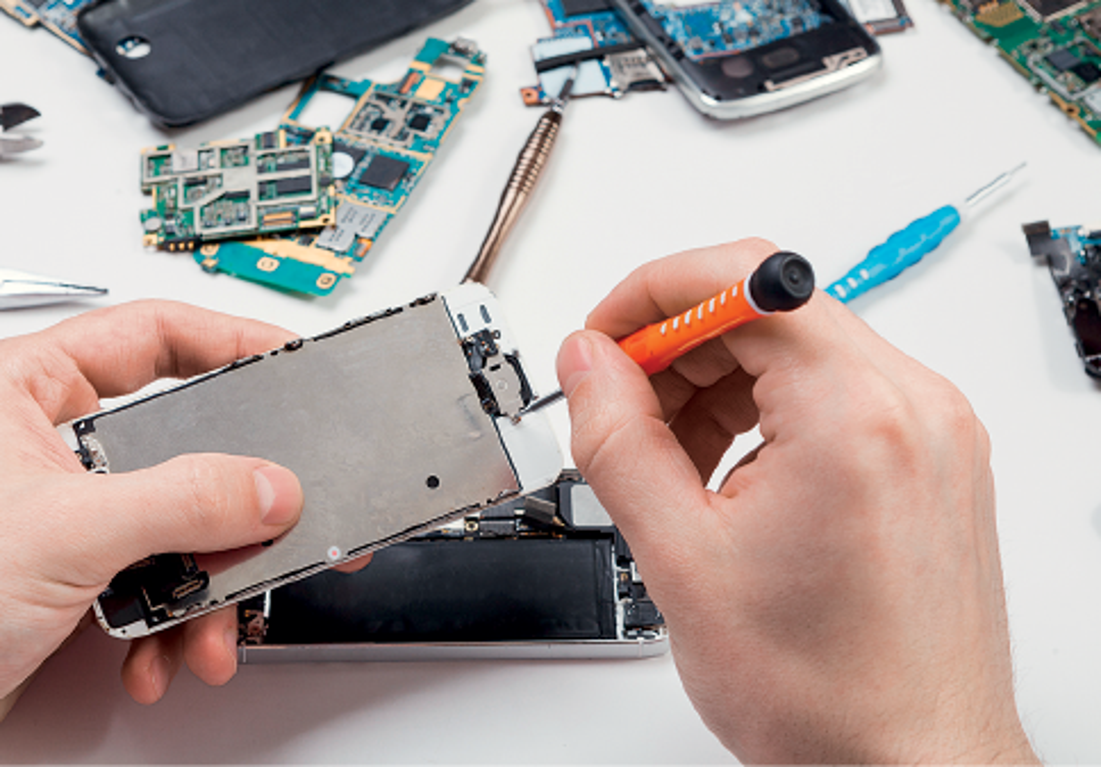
Let me know the depth of the metal tool shaft seen at [517, 192]. (Unit: cm)
38.9
What's the depth to the surface at [597, 401], in cm?
27.8
From the camera, how far is the white smartphone seen at [342, 440], in cm?
30.1
Going by depth from the camera, is the surface at [799, 465] the nearer one relative to the motherboard seen at [335, 158]? Write 1 for yes and 0 for no.
1
Depth of the blue screwdriver seen at [913, 244] from the viewer, in cm?
38.1
Can you tell if the surface at [244, 110] is more than 27 cm away from the camera? Write 1 for yes and 0 for no.
1
What is the true 3D distance from the motherboard seen at [335, 158] to the blue screwdriver seen at [913, 244], in cm?
18.9
How distant is the white smartphone seen at [342, 440] from the metal tool shaft seen at [517, 192], in cm?
12.3
